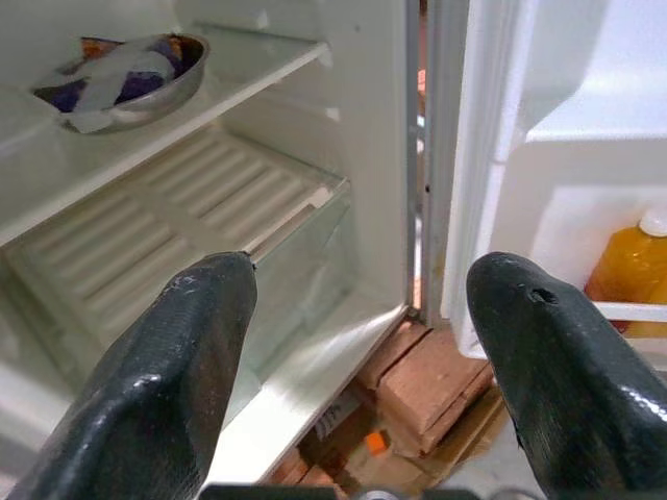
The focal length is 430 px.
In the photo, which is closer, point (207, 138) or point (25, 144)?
point (25, 144)

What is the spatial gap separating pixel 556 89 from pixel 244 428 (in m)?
0.551

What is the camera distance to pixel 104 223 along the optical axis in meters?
0.522

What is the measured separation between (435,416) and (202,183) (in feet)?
1.622

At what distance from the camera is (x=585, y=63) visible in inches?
13.96

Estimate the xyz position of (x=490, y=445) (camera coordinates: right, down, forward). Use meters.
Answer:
(0.285, 0.372, 0.785)

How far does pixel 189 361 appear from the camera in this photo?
0.062 m

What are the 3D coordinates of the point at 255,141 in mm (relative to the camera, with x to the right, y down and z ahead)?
(-125, -161, 629)

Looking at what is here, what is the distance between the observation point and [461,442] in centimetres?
74.3

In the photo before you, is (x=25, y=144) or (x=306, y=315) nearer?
(x=25, y=144)

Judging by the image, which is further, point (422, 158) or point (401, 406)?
point (401, 406)

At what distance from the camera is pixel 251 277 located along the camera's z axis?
0.101 metres

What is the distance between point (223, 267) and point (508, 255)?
64 mm

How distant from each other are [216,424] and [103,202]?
22.07 inches

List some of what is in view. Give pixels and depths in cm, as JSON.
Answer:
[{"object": "orange juice bottle", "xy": [636, 267], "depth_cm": 47.2}, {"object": "metal bowl", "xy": [125, 74], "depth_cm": 36.5}]

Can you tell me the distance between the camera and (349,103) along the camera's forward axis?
480 mm

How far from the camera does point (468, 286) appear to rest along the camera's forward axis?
0.105 m

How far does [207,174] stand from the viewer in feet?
1.878
